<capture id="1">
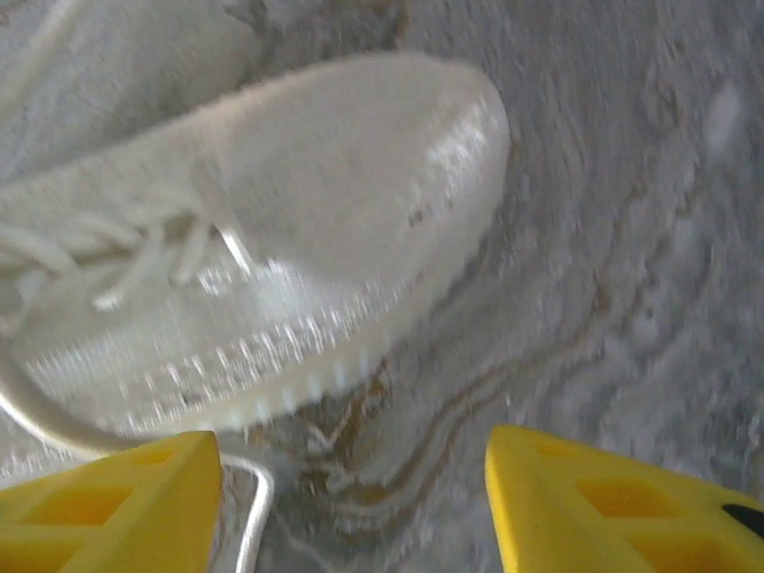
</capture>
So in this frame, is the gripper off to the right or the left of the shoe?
right
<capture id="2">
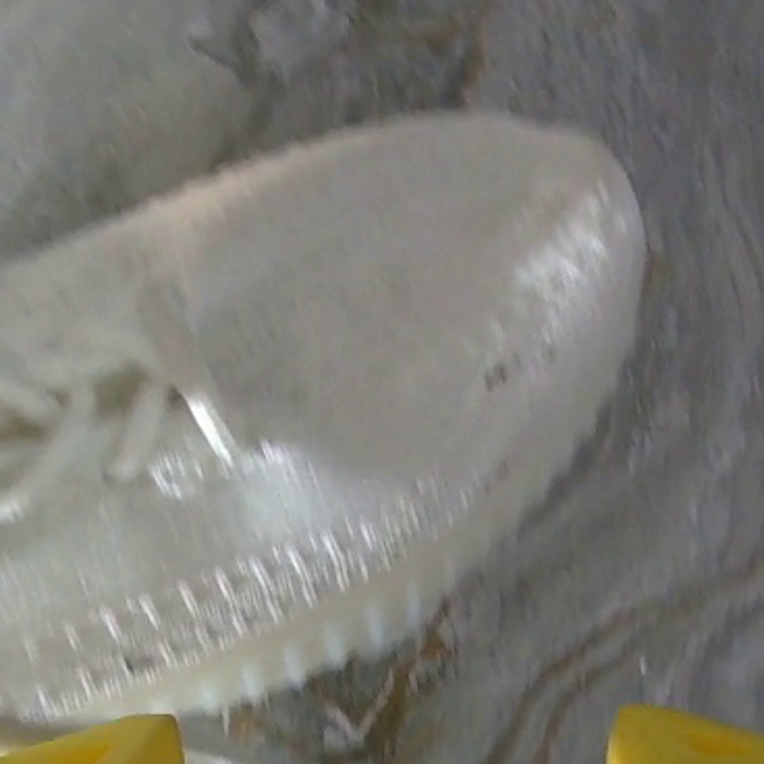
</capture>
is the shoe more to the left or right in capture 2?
left
